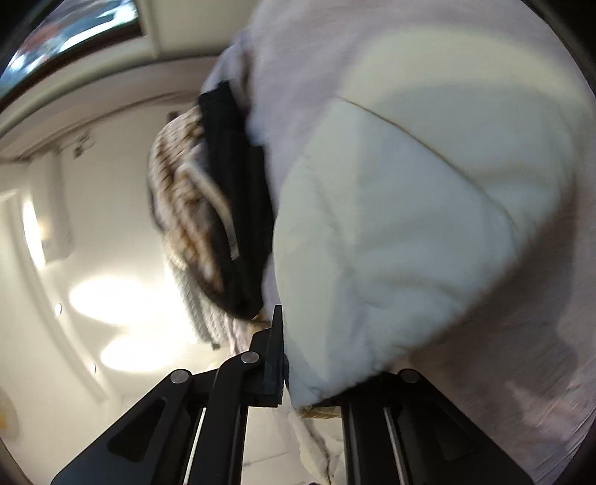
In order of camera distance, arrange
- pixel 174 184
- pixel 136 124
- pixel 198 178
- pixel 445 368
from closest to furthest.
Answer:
pixel 445 368 < pixel 198 178 < pixel 174 184 < pixel 136 124

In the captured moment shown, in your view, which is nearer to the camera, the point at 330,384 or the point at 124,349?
the point at 330,384

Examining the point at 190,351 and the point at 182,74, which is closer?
the point at 182,74

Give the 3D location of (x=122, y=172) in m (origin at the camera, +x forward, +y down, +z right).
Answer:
(1.331, -0.625, -1.331)

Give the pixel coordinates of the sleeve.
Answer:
(391, 243)

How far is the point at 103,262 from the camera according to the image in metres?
1.450

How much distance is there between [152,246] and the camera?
5.302 ft

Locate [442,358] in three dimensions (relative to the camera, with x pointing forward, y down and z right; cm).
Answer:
(9.3, 5.7, 8.0)

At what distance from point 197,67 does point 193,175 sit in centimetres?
104.9

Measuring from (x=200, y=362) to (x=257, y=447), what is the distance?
1.123m

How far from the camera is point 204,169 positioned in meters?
0.374

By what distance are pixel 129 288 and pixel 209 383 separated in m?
2.118

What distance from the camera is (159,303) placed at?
1.790m

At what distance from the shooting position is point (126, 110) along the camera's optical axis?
1172 millimetres

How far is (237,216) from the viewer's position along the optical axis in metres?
0.353

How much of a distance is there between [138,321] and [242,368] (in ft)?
7.553

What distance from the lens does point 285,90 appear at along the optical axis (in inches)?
7.46

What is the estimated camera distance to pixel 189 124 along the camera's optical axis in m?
0.466
